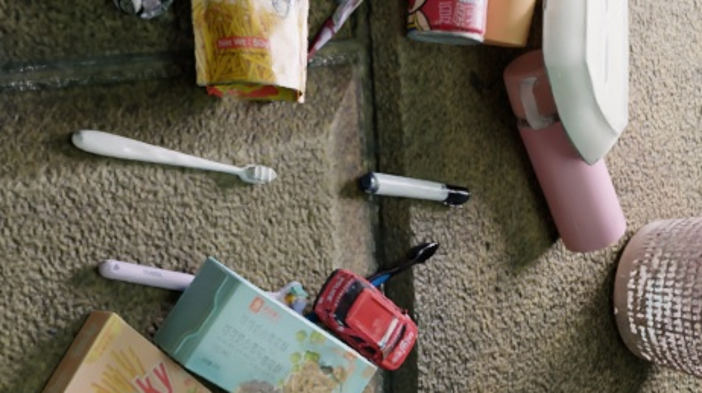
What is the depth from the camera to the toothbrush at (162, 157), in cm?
101.4
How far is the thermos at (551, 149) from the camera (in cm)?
131.1
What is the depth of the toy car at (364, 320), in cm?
114.1
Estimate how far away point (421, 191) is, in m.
1.196
